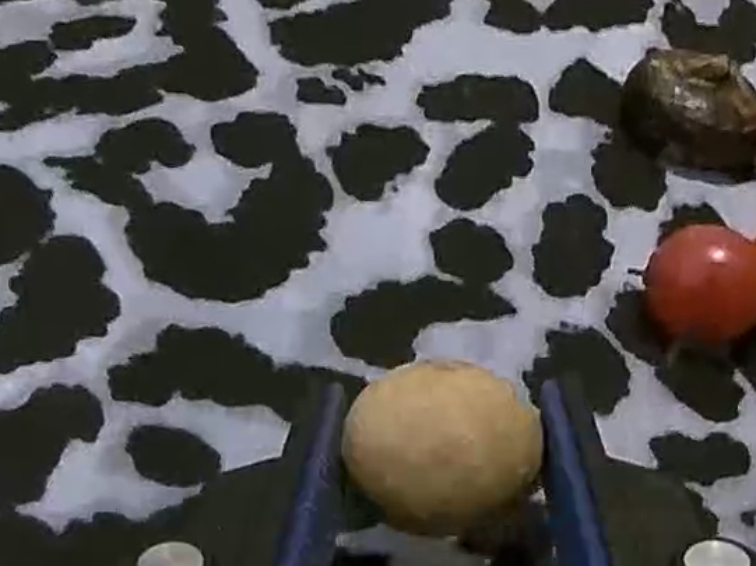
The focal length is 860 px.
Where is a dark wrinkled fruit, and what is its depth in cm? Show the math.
Location: (688, 106)
Edges: (685, 165), (703, 53)
Size in pixels = sqrt((703 - 685)**2 + (165 - 53)**2) = 113 px
Real size ~ 3.2 cm
Depth = focal length * real size / size in pixels = 860 * 3.2 / 113 = 24.4 cm
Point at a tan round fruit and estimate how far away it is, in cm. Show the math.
Location: (439, 440)
Edges: (362, 489), (523, 396)
Size in pixels = sqrt((523 - 362)**2 + (489 - 396)**2) = 186 px
Real size ~ 2.5 cm
Depth = focal length * real size / size in pixels = 860 * 2.5 / 186 = 11.6 cm
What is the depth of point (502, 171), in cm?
21.9
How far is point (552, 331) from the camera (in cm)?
18.4
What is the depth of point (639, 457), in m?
0.163
